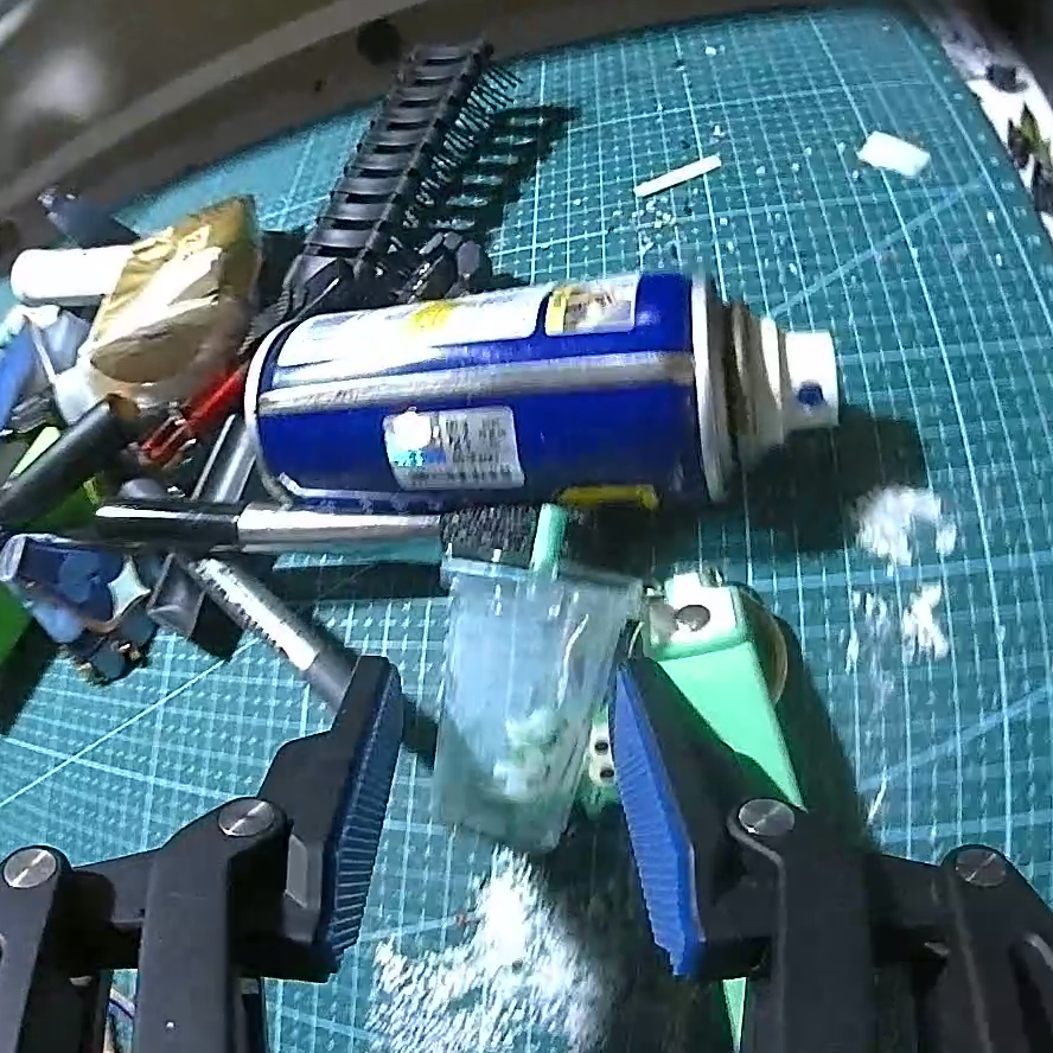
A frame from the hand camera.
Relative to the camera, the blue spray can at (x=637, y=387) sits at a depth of 115 mm.
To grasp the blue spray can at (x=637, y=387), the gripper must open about 38 mm.
